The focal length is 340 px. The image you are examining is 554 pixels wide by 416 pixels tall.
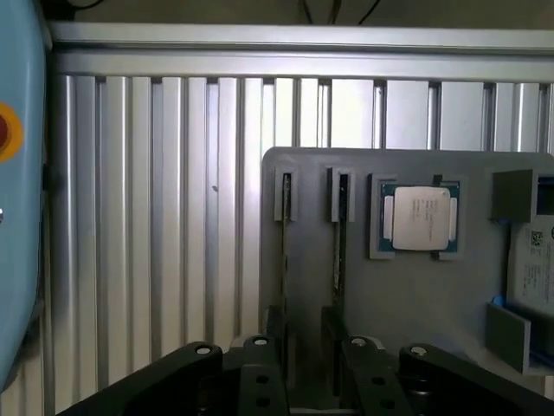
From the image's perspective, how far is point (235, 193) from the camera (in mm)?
248

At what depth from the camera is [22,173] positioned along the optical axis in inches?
8.01

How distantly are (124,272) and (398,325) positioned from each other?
0.203 m

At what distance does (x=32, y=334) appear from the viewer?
0.250 metres

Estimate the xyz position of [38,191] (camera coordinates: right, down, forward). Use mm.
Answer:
(-148, -13, 210)

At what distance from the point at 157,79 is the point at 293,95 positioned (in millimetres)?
100

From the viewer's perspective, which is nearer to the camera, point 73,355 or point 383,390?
point 383,390

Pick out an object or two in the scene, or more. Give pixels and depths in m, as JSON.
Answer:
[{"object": "processor", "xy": [421, 216], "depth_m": 0.225}, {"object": "gray holder", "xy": [407, 320], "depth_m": 0.242}, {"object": "slatted desk", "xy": [156, 216], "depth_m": 0.250}, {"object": "ram", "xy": [339, 251], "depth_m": 0.230}]

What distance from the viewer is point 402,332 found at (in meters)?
0.242

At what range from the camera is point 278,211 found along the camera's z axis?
219 mm

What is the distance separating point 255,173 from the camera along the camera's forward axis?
0.809ft

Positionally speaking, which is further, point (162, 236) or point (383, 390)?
point (162, 236)

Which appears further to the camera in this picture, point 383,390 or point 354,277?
point 354,277

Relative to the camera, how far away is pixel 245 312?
25.1 cm

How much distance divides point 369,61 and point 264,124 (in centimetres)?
8.8

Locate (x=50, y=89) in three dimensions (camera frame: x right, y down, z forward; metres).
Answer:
(-0.163, -0.088, 0.243)

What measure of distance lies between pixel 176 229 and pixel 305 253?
0.314ft

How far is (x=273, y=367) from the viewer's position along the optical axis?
91 millimetres
